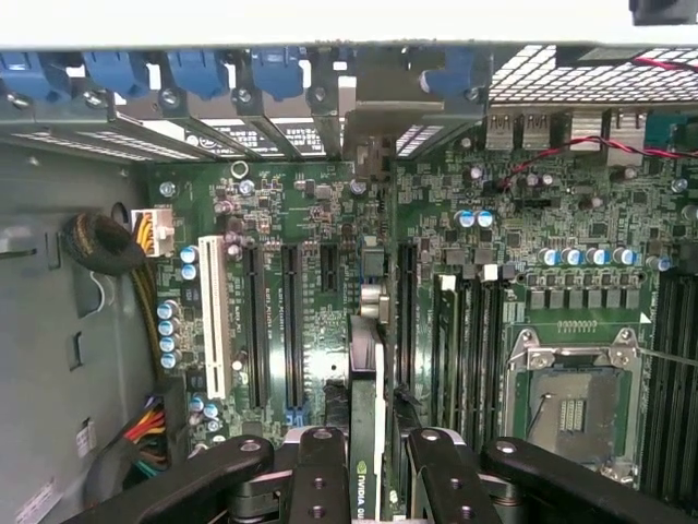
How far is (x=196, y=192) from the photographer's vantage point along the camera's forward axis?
0.740 feet

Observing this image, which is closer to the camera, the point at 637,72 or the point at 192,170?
the point at 637,72

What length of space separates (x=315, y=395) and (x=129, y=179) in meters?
0.15

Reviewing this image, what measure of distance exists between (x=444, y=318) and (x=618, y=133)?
11.9cm

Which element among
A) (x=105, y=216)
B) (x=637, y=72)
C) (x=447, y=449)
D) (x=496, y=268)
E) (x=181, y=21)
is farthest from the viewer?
(x=496, y=268)

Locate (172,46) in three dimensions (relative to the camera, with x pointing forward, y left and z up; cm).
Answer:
(7.3, 3.0, 3.8)

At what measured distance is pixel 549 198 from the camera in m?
0.23

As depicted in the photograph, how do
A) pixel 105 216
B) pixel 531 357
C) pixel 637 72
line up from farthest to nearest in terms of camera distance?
pixel 531 357
pixel 105 216
pixel 637 72

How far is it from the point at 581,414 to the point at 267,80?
9.61 inches

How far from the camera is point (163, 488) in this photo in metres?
0.08

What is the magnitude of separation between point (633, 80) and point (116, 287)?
0.762ft

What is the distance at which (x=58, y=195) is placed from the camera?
16.6cm

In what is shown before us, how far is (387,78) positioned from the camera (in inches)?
4.36

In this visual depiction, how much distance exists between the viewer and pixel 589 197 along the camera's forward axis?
22.5 centimetres

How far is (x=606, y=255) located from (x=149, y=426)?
0.25m

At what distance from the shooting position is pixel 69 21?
72 millimetres

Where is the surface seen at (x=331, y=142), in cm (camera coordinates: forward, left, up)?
(17.1, 0.7, 5.0)

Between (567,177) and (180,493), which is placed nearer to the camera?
(180,493)

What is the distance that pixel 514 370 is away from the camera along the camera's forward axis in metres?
0.24

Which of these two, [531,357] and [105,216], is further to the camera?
[531,357]

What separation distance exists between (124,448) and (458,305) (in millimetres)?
176

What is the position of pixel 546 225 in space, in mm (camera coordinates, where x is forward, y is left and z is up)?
(229, -107, 22)

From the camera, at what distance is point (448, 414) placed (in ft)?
0.79
